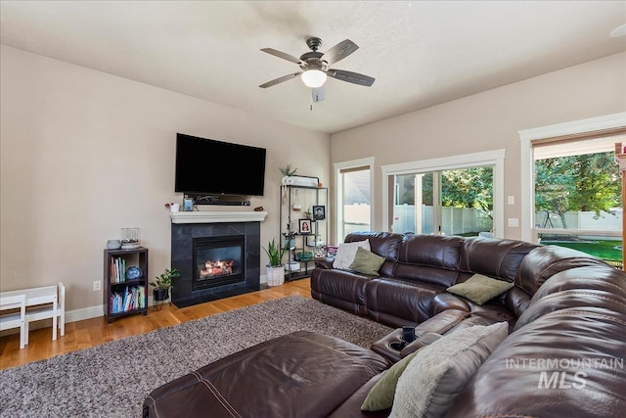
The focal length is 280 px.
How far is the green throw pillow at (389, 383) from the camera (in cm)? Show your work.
Opposite edges: (417, 351), (361, 410)
Physical size ≈ 28.0 cm
Size in pixels = √((417 − 361)² + (410 − 351)²) = 81 px
Distance from the camera = focal length × physical size ÷ size in pixels = 280 × 28.0 ÷ 81 = 96.8 cm
